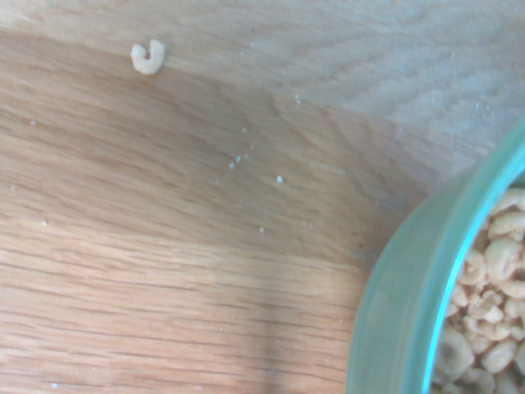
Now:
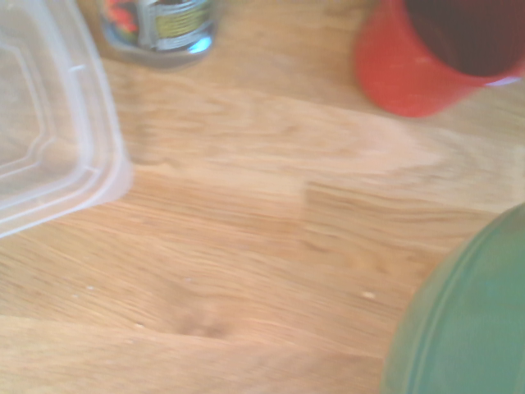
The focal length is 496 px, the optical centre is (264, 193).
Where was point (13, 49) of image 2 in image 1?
out of view
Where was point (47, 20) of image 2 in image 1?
out of view
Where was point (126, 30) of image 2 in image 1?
out of view
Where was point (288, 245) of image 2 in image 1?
out of view
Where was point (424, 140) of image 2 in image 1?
out of view
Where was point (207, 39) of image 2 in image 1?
out of view
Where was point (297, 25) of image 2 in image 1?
out of view
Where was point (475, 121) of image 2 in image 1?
out of view
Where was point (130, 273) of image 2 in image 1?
out of view
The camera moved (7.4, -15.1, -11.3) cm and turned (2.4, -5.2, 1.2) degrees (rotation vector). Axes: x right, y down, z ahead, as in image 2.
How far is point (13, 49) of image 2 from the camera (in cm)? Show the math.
Same point in image 1: out of view, so can't triangulate
Depth ≈ 28.1 cm
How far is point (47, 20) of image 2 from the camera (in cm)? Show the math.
Same point in image 1: out of view, so can't triangulate
Depth ≈ 28.2 cm
